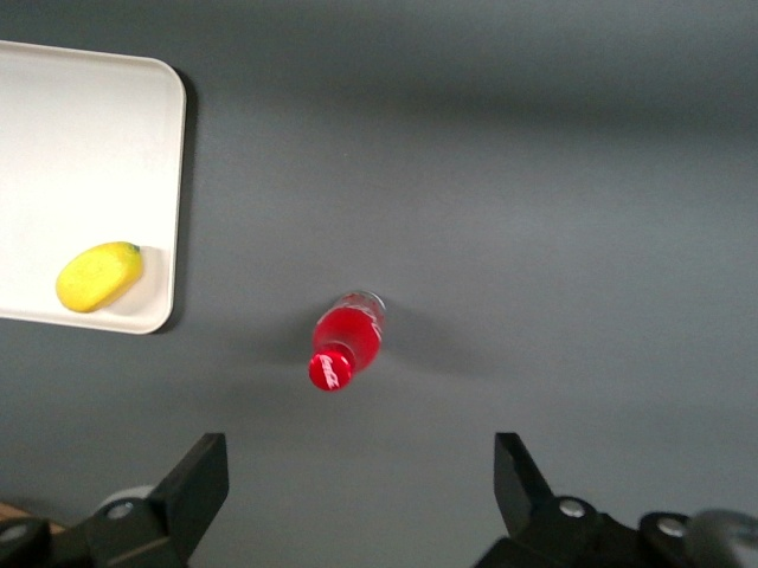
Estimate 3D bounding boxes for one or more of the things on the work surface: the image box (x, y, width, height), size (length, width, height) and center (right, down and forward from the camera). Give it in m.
- red bottle: [309, 291, 76, 99], [0.043, 0.040, 0.184], [-0.020, 0.032, 0.367] m

